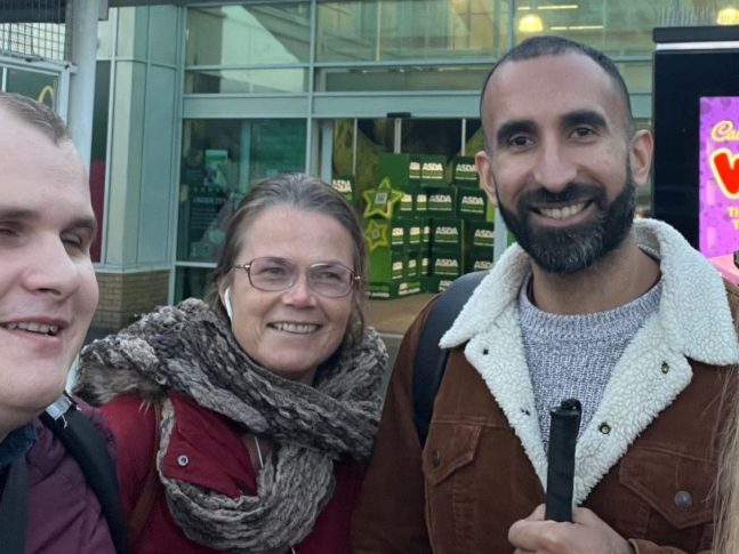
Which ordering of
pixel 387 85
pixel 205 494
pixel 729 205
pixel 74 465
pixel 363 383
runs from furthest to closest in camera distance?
pixel 387 85
pixel 729 205
pixel 363 383
pixel 205 494
pixel 74 465

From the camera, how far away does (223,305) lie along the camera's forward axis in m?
2.63

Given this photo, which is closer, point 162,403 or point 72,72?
point 162,403

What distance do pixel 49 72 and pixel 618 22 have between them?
6.80m

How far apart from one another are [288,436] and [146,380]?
354 millimetres

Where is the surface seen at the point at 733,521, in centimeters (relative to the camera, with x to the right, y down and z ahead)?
(61, 41, 160)

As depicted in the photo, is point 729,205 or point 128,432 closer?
point 128,432

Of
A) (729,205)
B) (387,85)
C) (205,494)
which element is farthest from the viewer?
(387,85)

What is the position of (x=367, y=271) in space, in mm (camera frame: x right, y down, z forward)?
(-4, -16, 2672)

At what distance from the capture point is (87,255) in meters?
1.71

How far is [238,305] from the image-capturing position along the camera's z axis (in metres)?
2.52

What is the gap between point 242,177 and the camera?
11492mm

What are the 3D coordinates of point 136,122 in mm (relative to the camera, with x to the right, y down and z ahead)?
(-2582, -1724, 11331)

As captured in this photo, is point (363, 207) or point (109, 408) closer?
point (109, 408)

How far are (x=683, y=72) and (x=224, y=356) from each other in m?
2.79

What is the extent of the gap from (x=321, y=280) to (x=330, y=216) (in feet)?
0.57

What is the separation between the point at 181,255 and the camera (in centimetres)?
1190

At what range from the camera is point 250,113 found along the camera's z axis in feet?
37.1

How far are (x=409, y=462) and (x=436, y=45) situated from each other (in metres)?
8.60

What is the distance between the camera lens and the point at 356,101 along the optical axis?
10.7 metres

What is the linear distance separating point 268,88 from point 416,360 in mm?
9178

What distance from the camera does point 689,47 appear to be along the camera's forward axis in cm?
425

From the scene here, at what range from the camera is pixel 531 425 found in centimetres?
215
